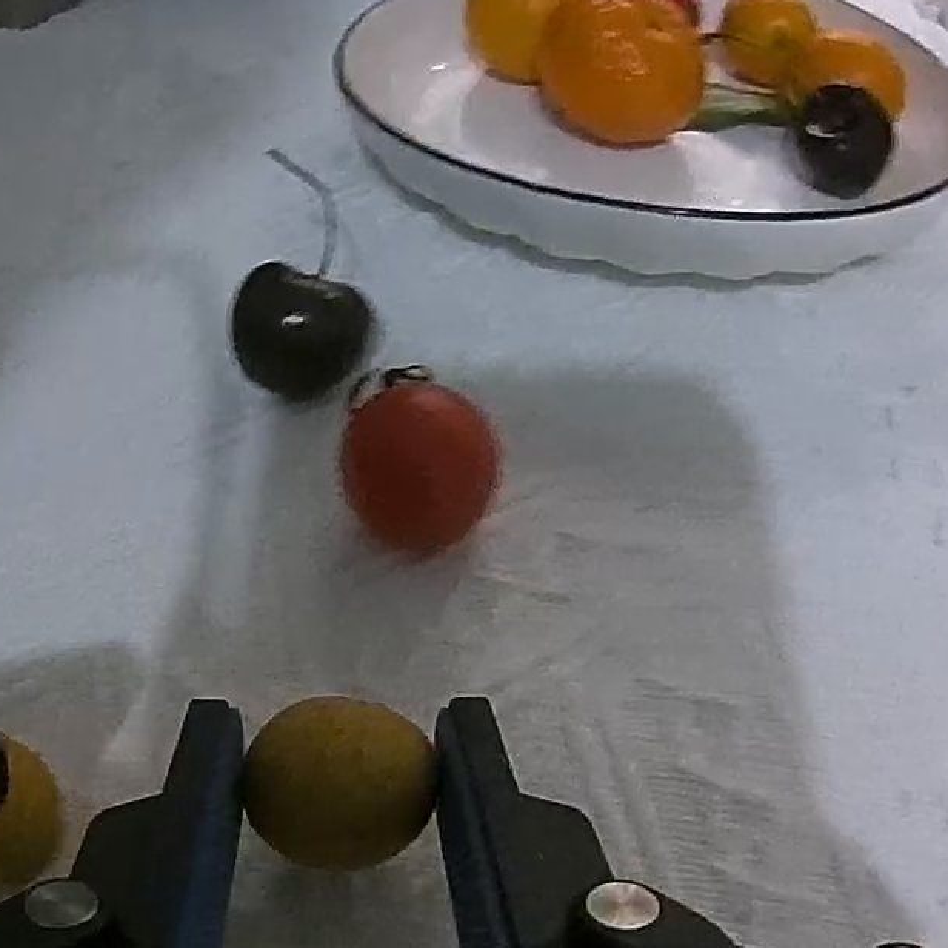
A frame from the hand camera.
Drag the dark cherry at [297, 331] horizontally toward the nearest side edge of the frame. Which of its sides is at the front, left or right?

left

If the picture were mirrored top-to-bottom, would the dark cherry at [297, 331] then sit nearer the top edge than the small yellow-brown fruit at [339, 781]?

no

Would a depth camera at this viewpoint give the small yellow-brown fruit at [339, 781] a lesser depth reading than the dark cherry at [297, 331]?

yes

